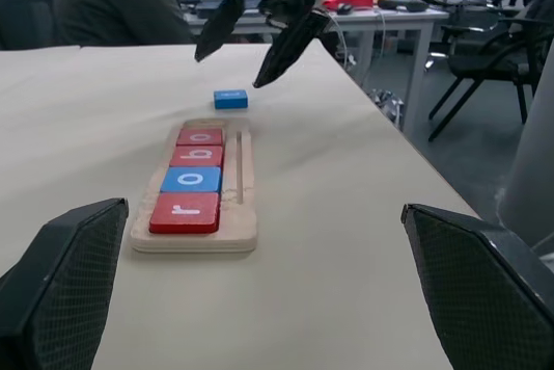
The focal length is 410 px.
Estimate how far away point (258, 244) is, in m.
0.20
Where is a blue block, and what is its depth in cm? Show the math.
Pixel: (190, 180)
Edge pixels: (164, 179), (220, 179)
Size in the image = 220 - 164 = 56 px
Physical size: about 3.2 cm
Depth = focal length * physical size / size in the image = 410 * 3.2 / 56 = 23.4 cm
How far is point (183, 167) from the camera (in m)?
0.24
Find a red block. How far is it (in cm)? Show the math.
Pixel: (181, 213)
Edge pixels: (153, 213), (218, 213)
Size in the image = 218 - 153 = 65 px
Physical size: about 3.2 cm
Depth = focal length * physical size / size in the image = 410 * 3.2 / 65 = 20.2 cm
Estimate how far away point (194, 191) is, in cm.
21.8
